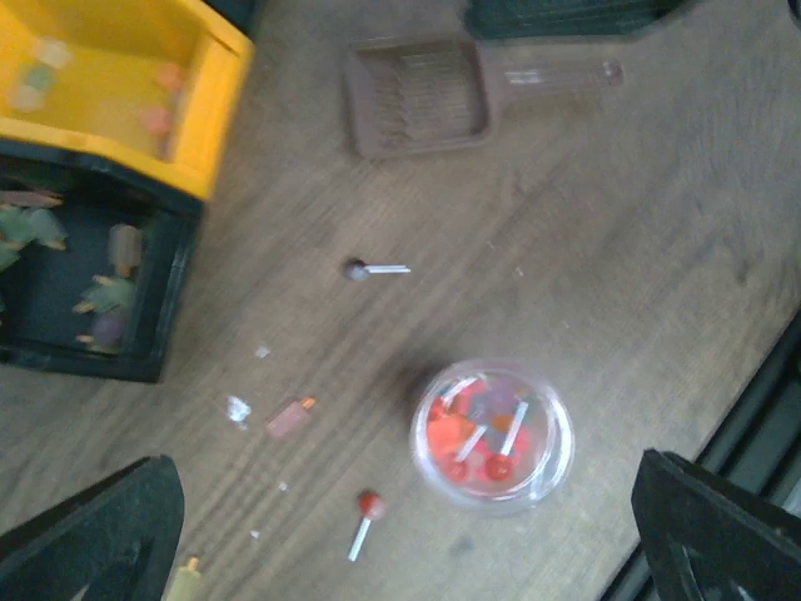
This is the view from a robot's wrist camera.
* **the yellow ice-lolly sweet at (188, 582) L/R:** Left
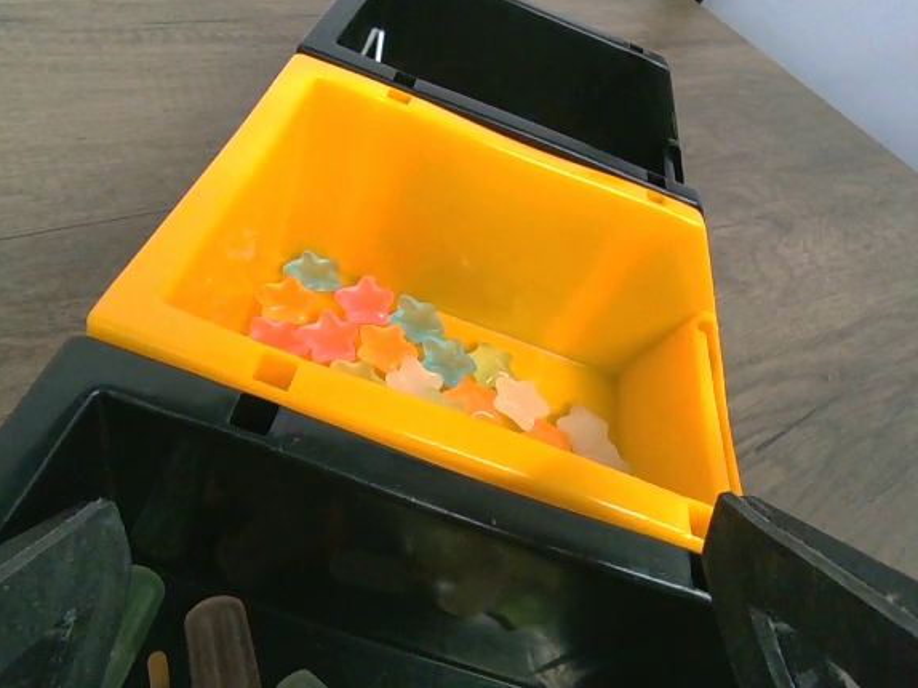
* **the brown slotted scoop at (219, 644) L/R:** Left
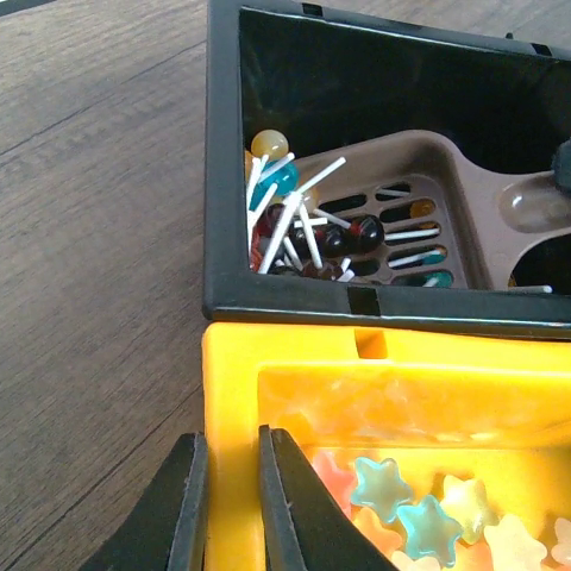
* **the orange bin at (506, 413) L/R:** Right
